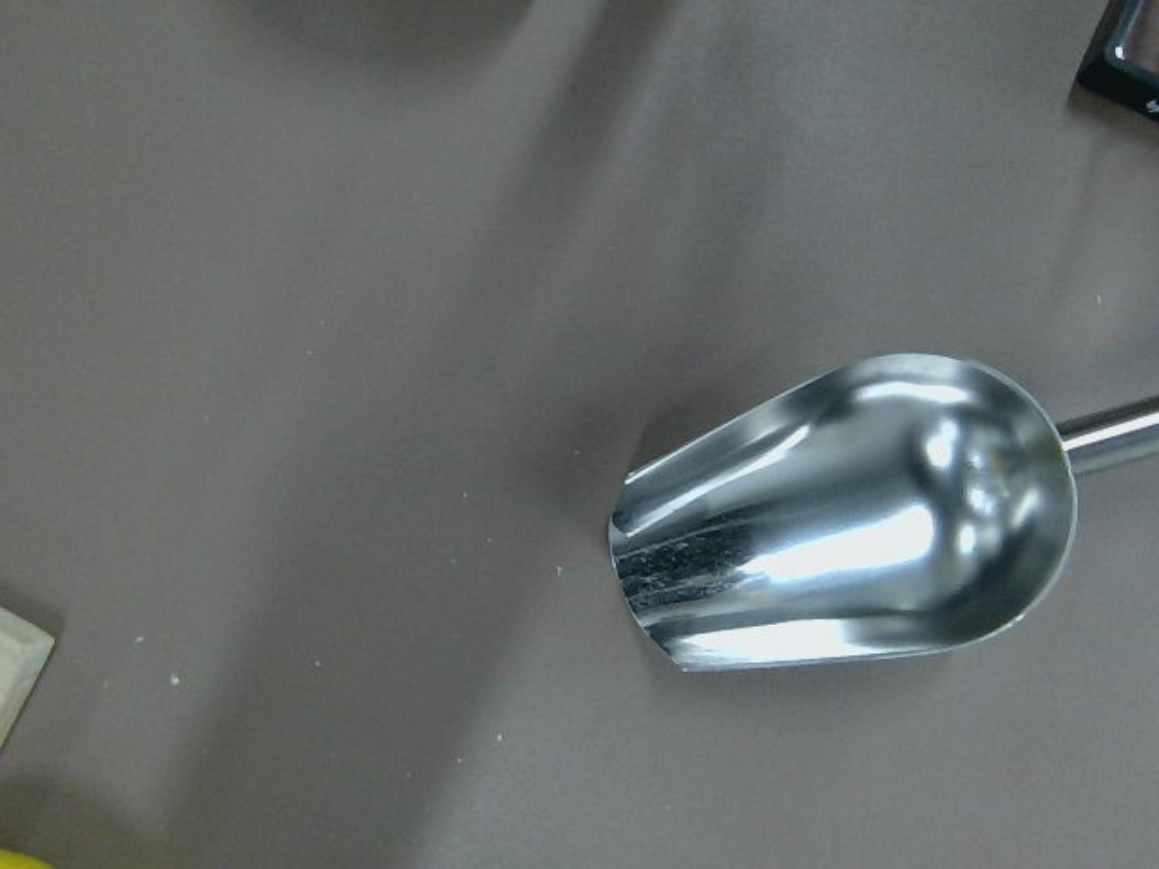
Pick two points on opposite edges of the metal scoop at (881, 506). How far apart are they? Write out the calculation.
Real span ≈ 14.8 cm
Edges: (610, 527), (1074, 492)
Span in pixels = sqrt((1074 - 610)^2 + (527 - 492)^2) = 465 px
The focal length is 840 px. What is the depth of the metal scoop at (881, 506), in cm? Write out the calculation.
Depth = focal length * real span / span in pixels = 840 * 14.8 / 465 = 26.7 cm
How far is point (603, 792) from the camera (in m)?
0.290
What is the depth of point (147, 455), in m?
0.301
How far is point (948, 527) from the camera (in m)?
0.275
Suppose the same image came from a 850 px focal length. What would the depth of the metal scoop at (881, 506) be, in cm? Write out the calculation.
Depth = focal length * real span / span in pixels = 850 * 14.8 / 465 = 27.1 cm
